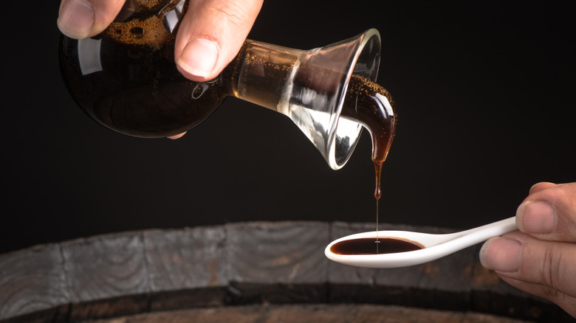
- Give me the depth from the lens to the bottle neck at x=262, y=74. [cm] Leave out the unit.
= 37.3
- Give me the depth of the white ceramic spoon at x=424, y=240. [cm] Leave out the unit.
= 46.9
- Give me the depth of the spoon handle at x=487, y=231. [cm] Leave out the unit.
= 43.8
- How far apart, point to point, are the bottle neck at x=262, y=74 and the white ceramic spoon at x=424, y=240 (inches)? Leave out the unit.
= 6.0
